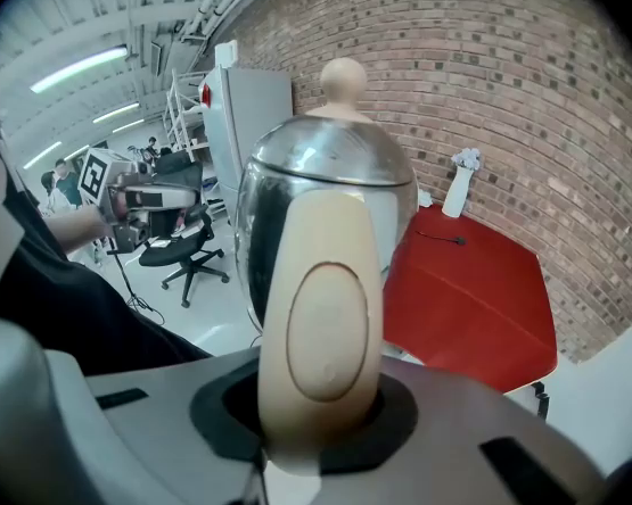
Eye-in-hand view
quick q: the cream handle at pixel (320,323) under 3 cm from the cam? Write 1 for yes and 0 for no.
0
quick q: the spot at pixel (446,238) under 130 cm from the cam? Write 1 for yes and 0 for no.
1
quick q: the spot at pixel (427,356) under 30 cm from the cam? Write 1 for yes and 0 for no.
0
quick q: the spot at pixel (197,125) under 500 cm from the cam? Write 1 for yes and 0 for no.
1
quick q: the spot at pixel (287,337) under 10 cm from the cam? Write 1 for yes and 0 for no.
1
quick q: the spot at pixel (153,223) under 47 cm from the cam? Write 1 for yes and 0 for no.
1
The spot at pixel (213,267) vs the spot at pixel (295,330): is the first one nearer the camera? Write 1 for yes and 0 for no.
0
